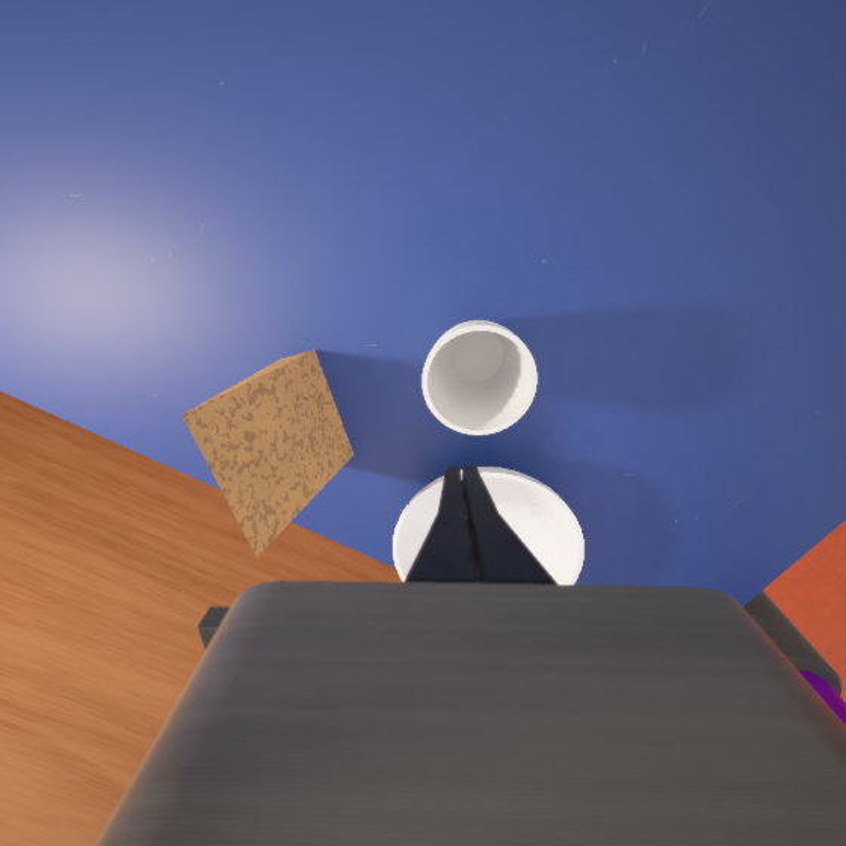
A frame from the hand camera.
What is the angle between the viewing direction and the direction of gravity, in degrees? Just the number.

23

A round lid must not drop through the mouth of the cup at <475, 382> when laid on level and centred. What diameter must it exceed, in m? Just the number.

0.05

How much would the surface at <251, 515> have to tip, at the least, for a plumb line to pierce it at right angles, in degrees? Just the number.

76

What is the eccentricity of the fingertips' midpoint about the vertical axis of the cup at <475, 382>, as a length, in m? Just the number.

0.02

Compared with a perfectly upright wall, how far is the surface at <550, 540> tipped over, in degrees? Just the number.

48

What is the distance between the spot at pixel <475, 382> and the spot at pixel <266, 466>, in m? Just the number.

0.14

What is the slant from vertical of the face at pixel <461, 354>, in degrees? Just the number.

90

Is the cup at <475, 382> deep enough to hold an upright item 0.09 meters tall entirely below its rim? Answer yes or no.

No.

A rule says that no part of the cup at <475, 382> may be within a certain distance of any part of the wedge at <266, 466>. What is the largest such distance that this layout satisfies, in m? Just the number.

0.08

